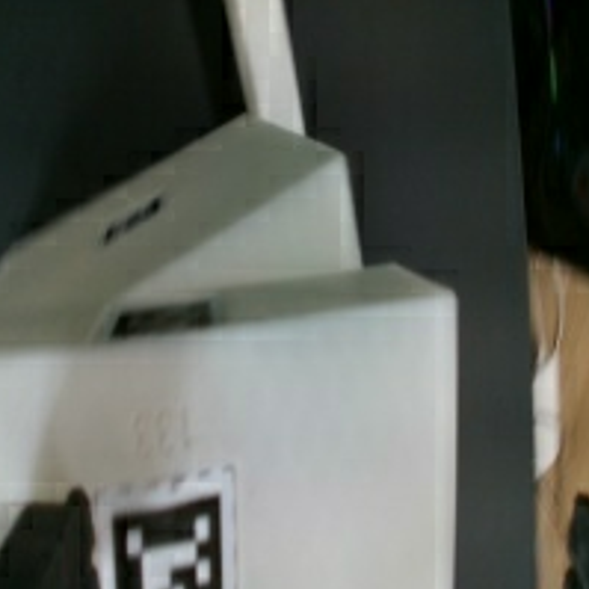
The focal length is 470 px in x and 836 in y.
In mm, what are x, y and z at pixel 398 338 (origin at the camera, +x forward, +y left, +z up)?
(101, -22, -5)

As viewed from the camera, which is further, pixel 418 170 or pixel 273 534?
pixel 418 170

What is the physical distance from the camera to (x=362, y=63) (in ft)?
0.88

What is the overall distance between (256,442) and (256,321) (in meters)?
0.01

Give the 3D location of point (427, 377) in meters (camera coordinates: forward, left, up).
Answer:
(0.105, -0.030, -0.010)

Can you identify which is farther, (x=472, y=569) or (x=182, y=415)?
(x=472, y=569)

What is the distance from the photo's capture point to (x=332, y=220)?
125 millimetres

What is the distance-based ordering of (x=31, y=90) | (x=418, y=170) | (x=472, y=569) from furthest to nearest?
(x=472, y=569), (x=418, y=170), (x=31, y=90)

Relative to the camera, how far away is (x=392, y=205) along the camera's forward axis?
28.6 centimetres

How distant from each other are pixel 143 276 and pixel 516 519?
0.33 meters

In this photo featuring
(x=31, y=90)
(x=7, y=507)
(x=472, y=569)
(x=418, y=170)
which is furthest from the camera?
(x=472, y=569)

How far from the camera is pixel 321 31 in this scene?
0.850ft

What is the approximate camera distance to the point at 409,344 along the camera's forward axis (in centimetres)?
10.2

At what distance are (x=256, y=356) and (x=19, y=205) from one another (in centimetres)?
18.5

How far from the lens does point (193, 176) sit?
0.596 ft

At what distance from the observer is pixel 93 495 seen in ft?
0.29

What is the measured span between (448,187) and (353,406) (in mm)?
219

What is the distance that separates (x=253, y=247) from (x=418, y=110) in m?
0.19

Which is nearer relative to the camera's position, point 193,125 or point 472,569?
point 193,125

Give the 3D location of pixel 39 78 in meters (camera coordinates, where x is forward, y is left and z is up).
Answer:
(0.222, 0.120, 0.057)

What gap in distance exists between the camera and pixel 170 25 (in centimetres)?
23.6

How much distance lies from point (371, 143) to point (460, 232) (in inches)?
2.86

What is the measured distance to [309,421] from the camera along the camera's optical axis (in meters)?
0.10
